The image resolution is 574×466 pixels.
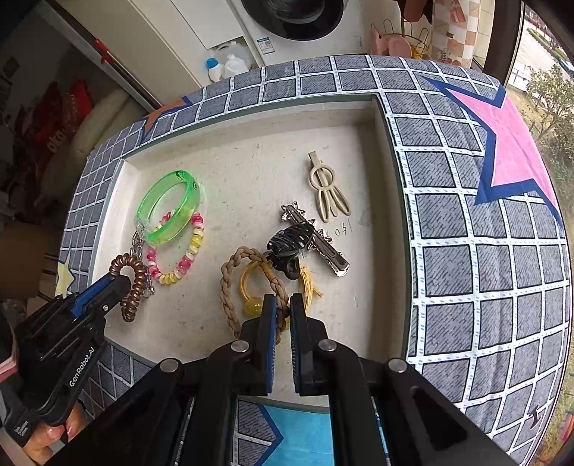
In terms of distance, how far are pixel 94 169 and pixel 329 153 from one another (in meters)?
0.442

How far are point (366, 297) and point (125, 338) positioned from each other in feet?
0.769

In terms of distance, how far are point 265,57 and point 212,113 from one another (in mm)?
1134

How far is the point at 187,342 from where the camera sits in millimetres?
157

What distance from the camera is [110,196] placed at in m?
0.211

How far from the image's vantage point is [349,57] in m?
0.205

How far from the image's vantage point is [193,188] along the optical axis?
179mm

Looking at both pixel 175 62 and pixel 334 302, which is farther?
pixel 175 62

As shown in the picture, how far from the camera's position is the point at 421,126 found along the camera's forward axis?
16.0 cm

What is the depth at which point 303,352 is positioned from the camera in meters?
0.071

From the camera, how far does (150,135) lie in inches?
10.65

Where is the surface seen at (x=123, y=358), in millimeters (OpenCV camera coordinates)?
(-178, 135, 174)

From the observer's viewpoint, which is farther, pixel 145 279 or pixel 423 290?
pixel 145 279

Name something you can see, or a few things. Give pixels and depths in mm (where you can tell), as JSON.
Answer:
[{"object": "braided band", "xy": [235, 284]}, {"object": "grey grid-checked cloth", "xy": [455, 213], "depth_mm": 132}]

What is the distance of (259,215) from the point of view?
17.1cm

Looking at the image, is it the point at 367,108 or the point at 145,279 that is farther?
the point at 145,279

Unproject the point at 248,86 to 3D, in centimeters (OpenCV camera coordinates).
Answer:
(-4.6, -17.9, 23.5)

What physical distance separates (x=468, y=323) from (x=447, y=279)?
35mm
